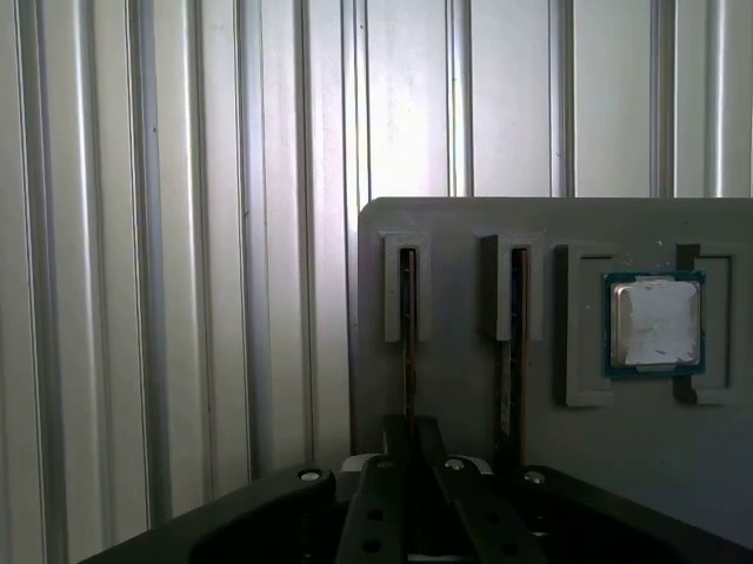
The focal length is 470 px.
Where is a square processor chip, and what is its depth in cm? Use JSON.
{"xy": [652, 308], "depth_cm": 15.9}
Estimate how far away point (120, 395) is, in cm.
17.5
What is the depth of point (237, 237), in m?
0.174
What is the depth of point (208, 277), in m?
0.175
